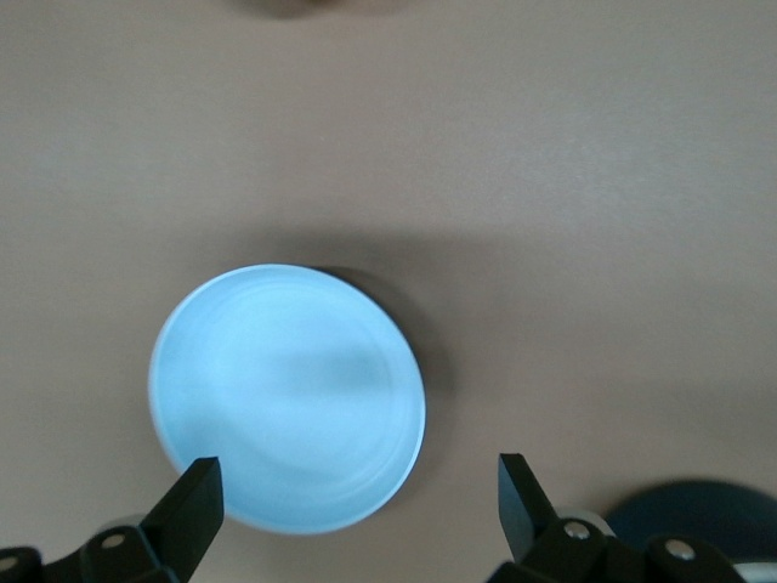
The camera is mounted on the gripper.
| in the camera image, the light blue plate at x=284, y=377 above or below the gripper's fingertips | above |
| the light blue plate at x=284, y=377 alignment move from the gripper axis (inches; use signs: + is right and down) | (-2.6, 0.9) |
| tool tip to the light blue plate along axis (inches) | 7.1 |
